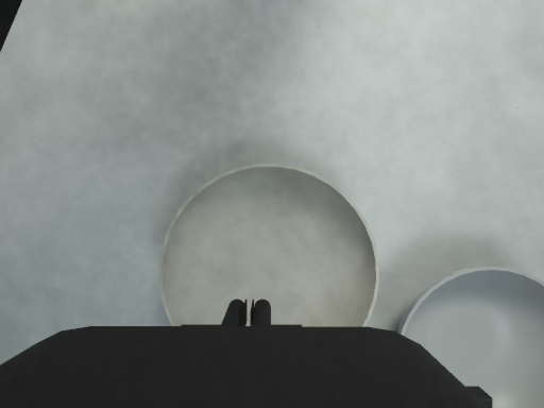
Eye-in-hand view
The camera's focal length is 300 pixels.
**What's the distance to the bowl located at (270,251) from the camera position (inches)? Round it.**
12 inches

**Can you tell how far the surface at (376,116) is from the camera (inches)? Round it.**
13 inches

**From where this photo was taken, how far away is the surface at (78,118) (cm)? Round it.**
32 centimetres

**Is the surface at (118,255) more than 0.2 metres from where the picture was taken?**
yes

